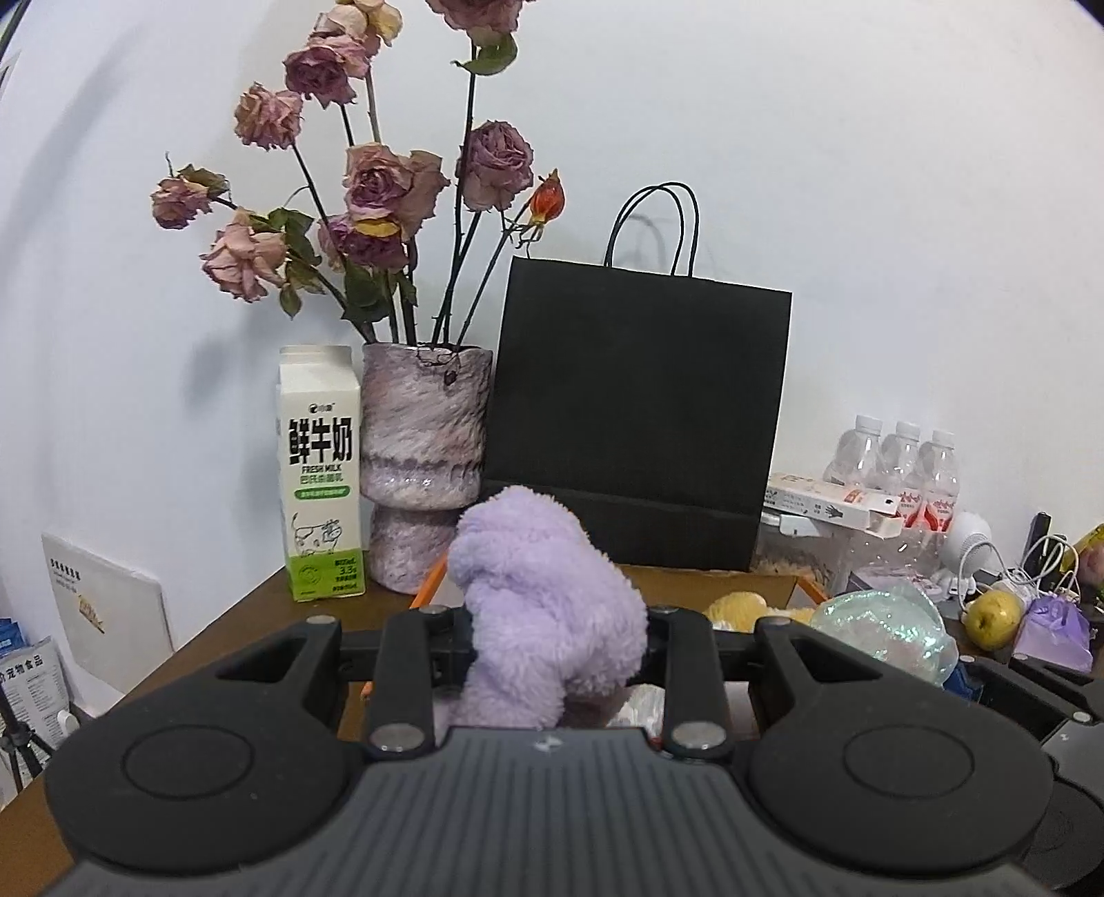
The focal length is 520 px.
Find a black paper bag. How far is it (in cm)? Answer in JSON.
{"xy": [642, 415], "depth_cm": 44.0}
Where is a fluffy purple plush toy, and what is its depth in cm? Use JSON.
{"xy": [546, 608], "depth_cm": 9.8}
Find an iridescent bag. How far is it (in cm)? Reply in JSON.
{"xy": [884, 628], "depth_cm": 14.6}
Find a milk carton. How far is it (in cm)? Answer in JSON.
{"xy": [321, 477], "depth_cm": 42.6}
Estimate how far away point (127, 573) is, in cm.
65.6
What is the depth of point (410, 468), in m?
0.446
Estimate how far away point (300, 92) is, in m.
0.273
